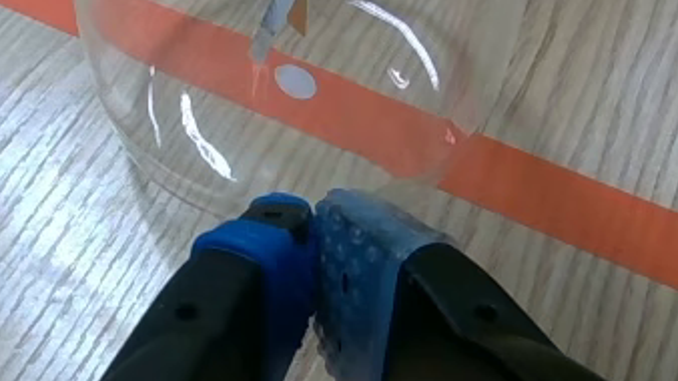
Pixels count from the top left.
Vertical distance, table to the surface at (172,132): 0.0 cm
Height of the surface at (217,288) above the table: 5.8 cm
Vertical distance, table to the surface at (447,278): 5.9 cm
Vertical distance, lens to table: 16.1 cm
